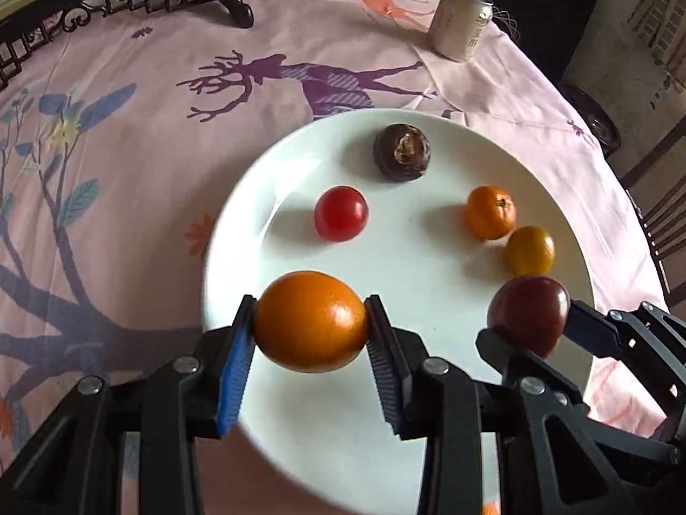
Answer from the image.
The orange fruit near (310, 320): how wide, in centimetres?
Answer:
3.7
Can you tell me which is farther away, the smooth orange near (530, 249) or the orange fruit near (310, 320)?
Answer:
smooth orange
Depth reading at the white plate near (323, 429), in centimetres?
Answer:
14.0
